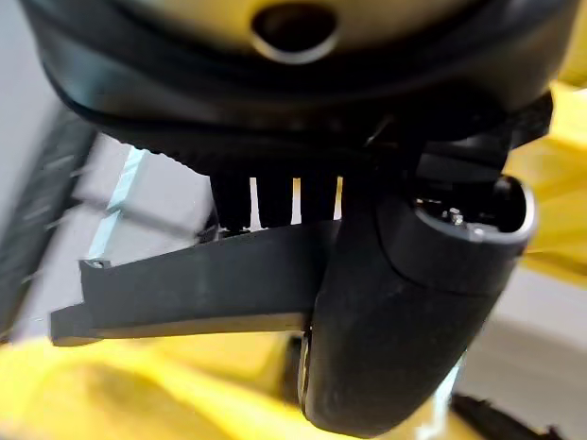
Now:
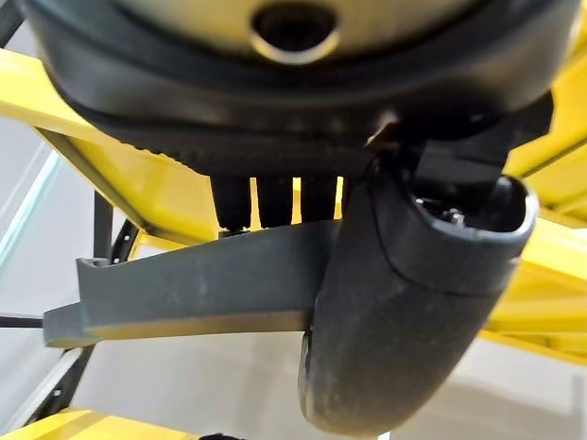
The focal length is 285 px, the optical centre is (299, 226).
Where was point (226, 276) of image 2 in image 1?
moved
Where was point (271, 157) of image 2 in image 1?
on the gripper
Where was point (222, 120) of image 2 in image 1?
on the gripper
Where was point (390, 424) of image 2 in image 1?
on the gripper
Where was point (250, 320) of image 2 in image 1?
on the gripper
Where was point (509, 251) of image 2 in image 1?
on the gripper
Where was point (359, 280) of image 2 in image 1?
on the gripper
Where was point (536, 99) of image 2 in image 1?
on the gripper
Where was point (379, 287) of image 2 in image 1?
on the gripper
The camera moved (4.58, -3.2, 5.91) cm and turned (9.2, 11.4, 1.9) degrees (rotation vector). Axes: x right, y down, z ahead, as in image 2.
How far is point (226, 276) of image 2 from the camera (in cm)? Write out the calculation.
Match in image 1: it moved, so can't triangulate
Estimated depth ~ 9.7 cm
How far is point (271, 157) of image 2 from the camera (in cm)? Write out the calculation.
Match in image 1: it moves with the camera, so can't triangulate
Estimated depth ~ 7.4 cm
